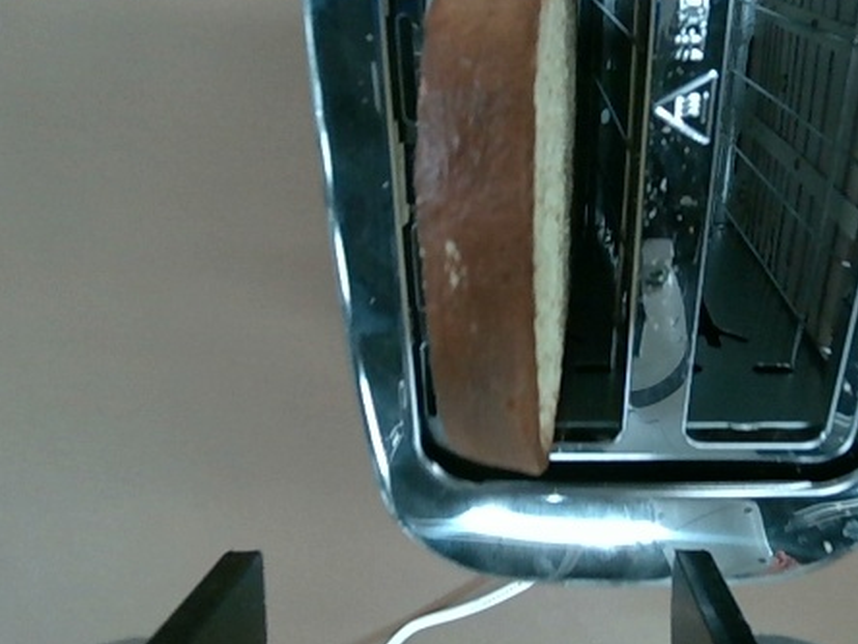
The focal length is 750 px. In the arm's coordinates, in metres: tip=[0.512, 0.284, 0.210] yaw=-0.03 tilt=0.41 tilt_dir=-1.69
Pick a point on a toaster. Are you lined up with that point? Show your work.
Toaster: at (663, 205)
Spot straight below the gripper: (480, 471)
Gap right in the picture: about 0.042 m
Gap up in the picture: about 0.071 m
Picture right, in the arm's axes = (cos(yaw), sin(yaw)) = (cos(-0.03), sin(-0.03)) = (1.000, -0.030)
Picture up, in the arm's axes = (-sin(yaw), cos(yaw)) = (0.030, 1.000)
Move = gap right * picture right + gap up * picture up = 0.042 * (1.000, -0.030) + 0.071 * (0.030, 1.000) = (0.044, 0.070) m
Target = tip + move = (0.512, 0.284) + (0.044, 0.070) = (0.556, 0.354) m
Length of the move = sqrt(0.044^2 + 0.070^2) = 0.083 m
Lined up (within 0.02 m)? 0.083 >= 0.02, so no
